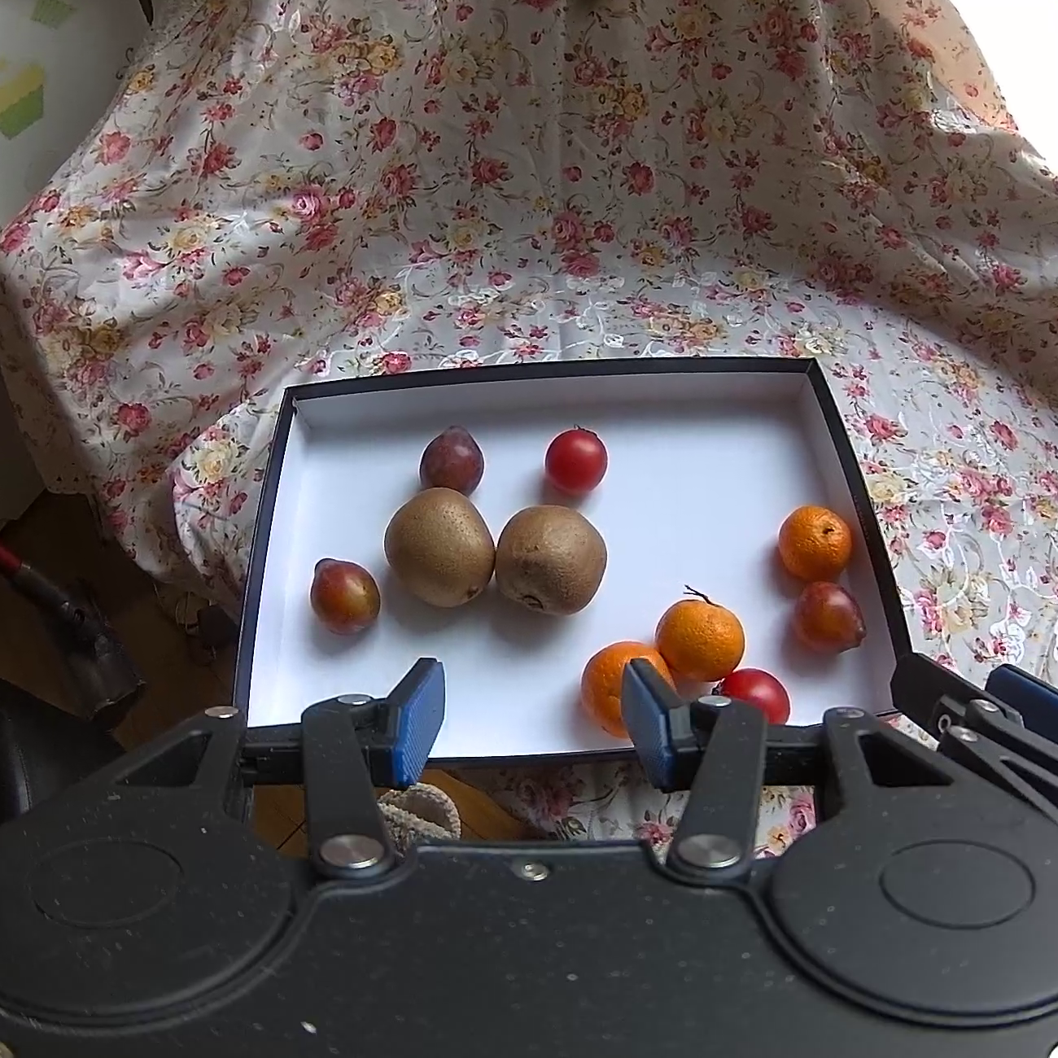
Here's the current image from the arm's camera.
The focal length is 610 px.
The physical width of the red tomato at 574,456 comes out to 3.5 centimeters.
Measured in 3D, the distance from the orange at 814,541 to the red tomato at 574,456 is 13.3 centimeters.
In this image, the depth of the red tomato at 574,456 is roughly 32.0 centimeters.
